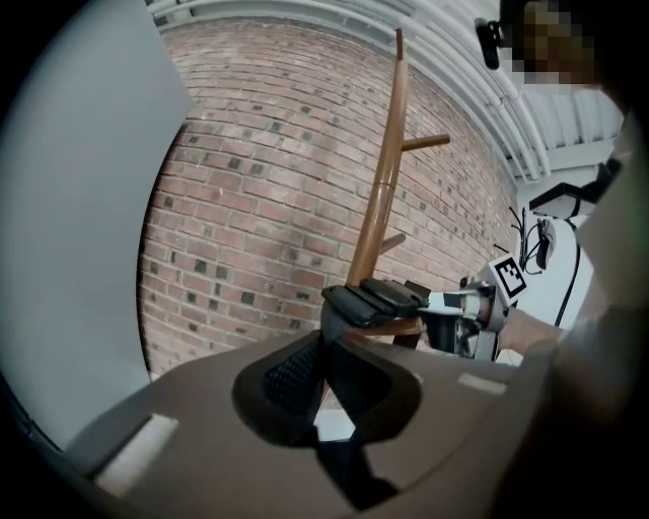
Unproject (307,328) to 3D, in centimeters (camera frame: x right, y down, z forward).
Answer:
(-5.5, 25.4, 52.0)

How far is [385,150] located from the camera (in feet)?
0.618

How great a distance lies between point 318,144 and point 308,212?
248 mm

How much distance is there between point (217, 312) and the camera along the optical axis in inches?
17.46

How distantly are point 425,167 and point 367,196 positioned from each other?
1.195ft

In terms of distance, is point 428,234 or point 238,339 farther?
point 428,234

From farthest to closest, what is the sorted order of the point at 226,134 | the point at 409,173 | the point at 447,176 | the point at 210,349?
the point at 447,176 > the point at 409,173 > the point at 210,349 > the point at 226,134

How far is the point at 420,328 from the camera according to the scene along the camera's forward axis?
5.10 inches

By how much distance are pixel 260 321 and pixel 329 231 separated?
1.268 feet

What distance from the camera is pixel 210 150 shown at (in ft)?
1.232

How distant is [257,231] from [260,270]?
12.1 cm

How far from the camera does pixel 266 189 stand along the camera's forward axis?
17.20 inches

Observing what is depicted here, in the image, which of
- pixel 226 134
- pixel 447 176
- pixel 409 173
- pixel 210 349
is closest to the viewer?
pixel 226 134

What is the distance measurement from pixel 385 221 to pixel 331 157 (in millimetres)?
412

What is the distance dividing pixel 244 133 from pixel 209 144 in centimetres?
12.8

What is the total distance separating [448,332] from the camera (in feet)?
0.571

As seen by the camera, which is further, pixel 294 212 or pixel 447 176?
pixel 447 176

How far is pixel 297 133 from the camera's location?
0.433 meters

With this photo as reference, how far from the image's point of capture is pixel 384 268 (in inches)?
22.04

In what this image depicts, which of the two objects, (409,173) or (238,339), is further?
(409,173)

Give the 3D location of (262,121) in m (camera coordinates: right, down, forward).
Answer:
(-0.210, -0.476, 0.400)

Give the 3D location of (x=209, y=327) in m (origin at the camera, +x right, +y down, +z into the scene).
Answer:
(-0.401, 0.245, 0.440)

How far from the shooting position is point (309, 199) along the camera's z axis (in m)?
0.470
